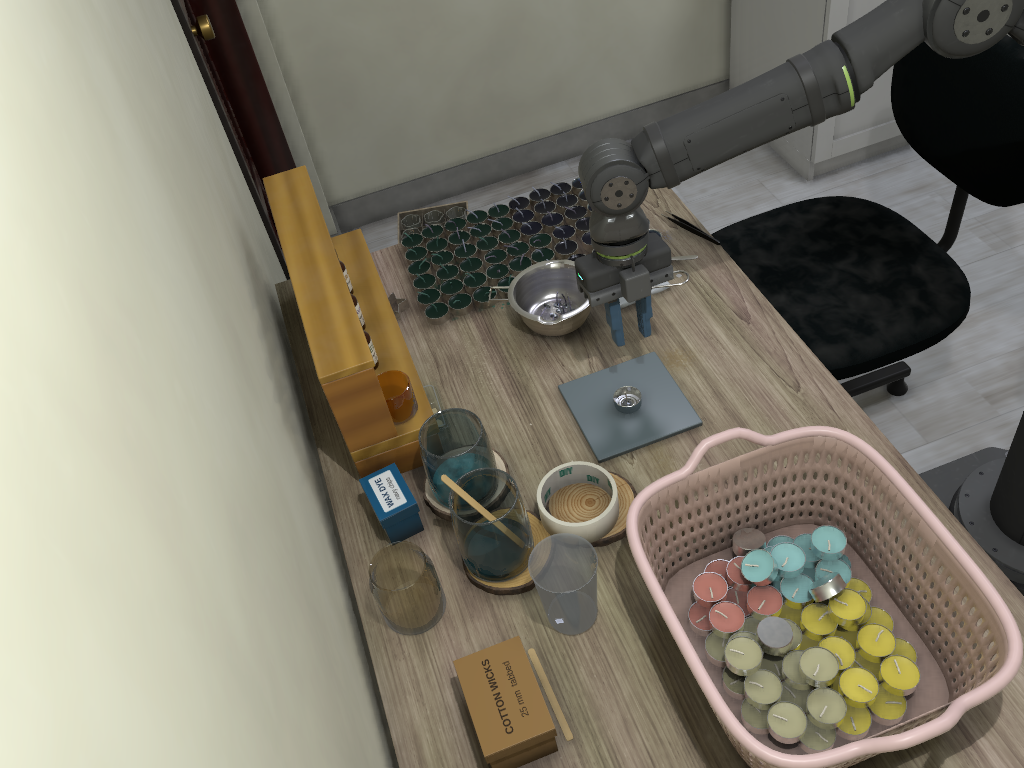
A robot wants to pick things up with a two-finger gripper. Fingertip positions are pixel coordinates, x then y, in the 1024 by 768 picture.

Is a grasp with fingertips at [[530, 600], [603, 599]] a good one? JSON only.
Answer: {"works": true}

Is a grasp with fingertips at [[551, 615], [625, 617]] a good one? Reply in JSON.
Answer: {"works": false, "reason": "slips"}

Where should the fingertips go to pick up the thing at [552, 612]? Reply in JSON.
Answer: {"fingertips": [[531, 609], [608, 588]]}

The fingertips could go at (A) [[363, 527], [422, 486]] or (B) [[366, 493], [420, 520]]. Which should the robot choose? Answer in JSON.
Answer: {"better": "A", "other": "blocked"}

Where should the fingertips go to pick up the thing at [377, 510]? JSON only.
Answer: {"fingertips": [[366, 517], [418, 492]]}

